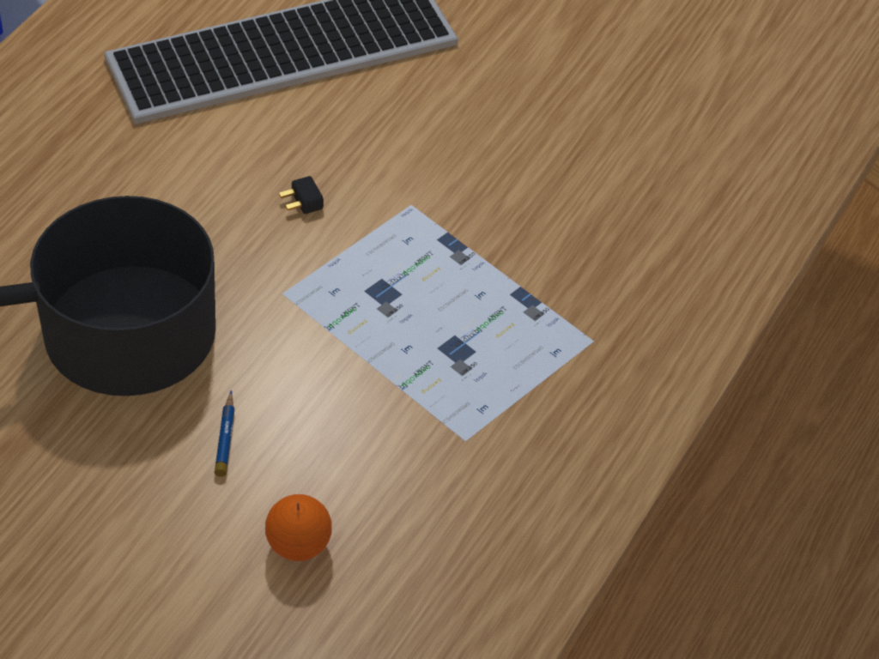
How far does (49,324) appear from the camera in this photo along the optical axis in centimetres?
228.9

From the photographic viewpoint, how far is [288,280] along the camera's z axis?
8.045ft

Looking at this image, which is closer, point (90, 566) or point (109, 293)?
point (90, 566)

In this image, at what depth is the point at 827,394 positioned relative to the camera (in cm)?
320.6

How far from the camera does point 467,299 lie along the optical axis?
8.013ft

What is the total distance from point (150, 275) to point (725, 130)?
2.451 feet

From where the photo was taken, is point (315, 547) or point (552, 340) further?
point (552, 340)

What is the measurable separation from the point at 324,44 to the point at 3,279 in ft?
1.76

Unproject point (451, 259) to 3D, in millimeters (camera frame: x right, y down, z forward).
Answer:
(15, -82, 2483)

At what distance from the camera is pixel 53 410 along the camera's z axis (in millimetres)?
2312

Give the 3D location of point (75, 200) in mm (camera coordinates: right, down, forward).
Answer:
(-435, -155, 2523)

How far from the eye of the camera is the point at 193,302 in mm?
2272

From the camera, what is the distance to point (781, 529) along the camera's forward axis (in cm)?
303.6

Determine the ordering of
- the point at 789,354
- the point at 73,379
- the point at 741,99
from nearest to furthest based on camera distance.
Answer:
1. the point at 73,379
2. the point at 741,99
3. the point at 789,354

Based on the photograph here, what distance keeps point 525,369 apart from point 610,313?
13.3 cm

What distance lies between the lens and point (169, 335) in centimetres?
227.6

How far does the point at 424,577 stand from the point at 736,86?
2.828 ft
